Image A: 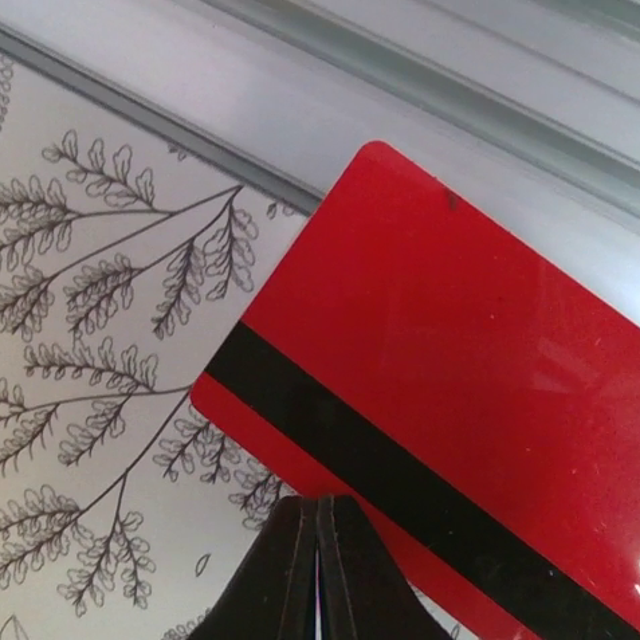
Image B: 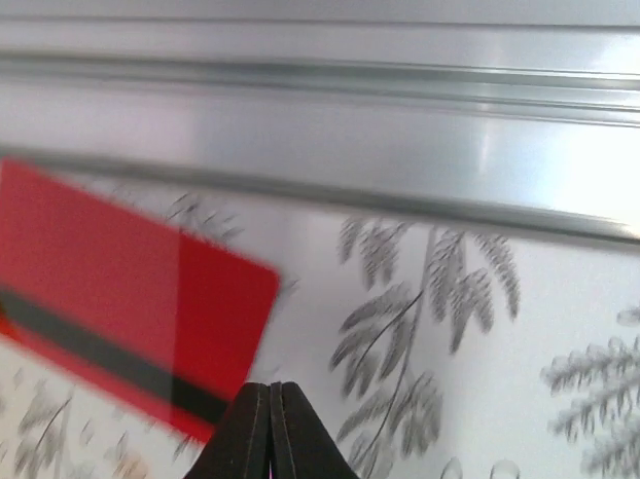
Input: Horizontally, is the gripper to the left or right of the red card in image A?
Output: Left
